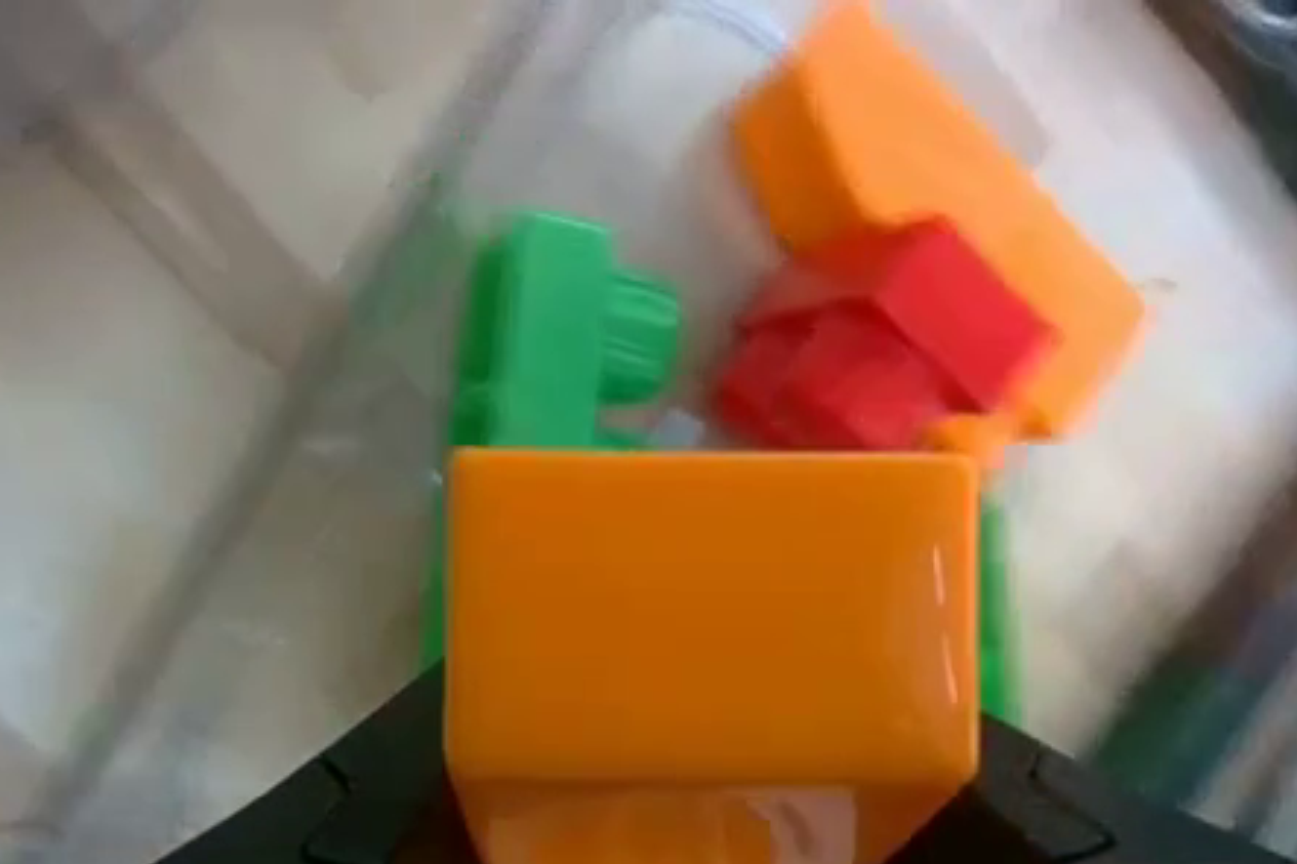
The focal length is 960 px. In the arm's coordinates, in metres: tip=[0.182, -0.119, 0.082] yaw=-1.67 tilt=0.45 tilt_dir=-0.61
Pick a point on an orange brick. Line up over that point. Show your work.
Orange brick: pixel (704, 634)
Spot straight below the gripper: (522, 623)
Gap right in the picture ≈ -0.012 m (measured in the arm's xy plane; from this camera angle, the point appears right of the landing spot)
Gap up in the picture ≈ 0.010 m
Picture right, in the arm's axes = (cos(yaw), sin(yaw)) = (cos(-1.67), sin(-1.67)) = (-0.099, -0.995)
Picture up, in the arm's axes = (-sin(yaw), cos(yaw)) = (0.995, -0.099)
Move = gap right × picture right + gap up × picture up = -0.012 × (-0.099, -0.995) + 0.010 × (0.995, -0.099) = (0.011, 0.011) m
New position = tip + move = (0.182, -0.119) + (0.011, 0.011) = (0.193, -0.108) m
Distance to move = √(0.011² + 0.011²) = 0.016 m
Already lined up (within 0.02 m)? 0.016 < 0.02, so yes
